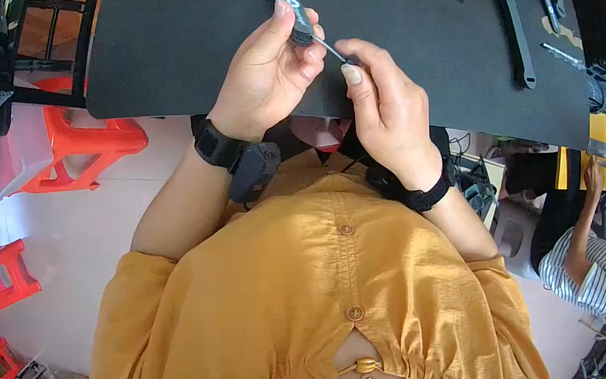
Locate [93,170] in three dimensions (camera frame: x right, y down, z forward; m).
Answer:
(-0.786, -0.066, 0.868)

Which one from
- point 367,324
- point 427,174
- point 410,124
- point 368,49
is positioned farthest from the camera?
point 427,174

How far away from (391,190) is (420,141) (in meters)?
0.086

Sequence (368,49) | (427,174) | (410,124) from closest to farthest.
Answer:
(368,49) → (410,124) → (427,174)

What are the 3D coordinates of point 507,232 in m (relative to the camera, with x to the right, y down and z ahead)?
(0.827, 0.181, 0.937)

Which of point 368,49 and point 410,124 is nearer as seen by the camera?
point 368,49

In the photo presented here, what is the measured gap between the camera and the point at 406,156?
0.849 ft

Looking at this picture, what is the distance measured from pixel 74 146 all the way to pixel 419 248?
991mm

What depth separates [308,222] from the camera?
0.257 m

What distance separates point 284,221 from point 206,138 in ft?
0.359

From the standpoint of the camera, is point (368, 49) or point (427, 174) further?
point (427, 174)

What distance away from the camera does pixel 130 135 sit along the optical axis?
890mm

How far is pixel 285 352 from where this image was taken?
0.172 metres

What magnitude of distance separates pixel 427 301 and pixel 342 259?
0.082 metres

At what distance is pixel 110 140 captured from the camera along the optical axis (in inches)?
32.53

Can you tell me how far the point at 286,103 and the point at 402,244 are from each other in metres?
0.171

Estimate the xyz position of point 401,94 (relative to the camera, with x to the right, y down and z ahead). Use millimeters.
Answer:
(84, -80, 225)

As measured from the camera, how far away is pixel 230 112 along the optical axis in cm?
25.0

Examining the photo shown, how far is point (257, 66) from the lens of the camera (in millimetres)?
229

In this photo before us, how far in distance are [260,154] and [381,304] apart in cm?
16.2

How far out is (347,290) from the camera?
0.221 m

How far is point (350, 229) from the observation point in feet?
0.840
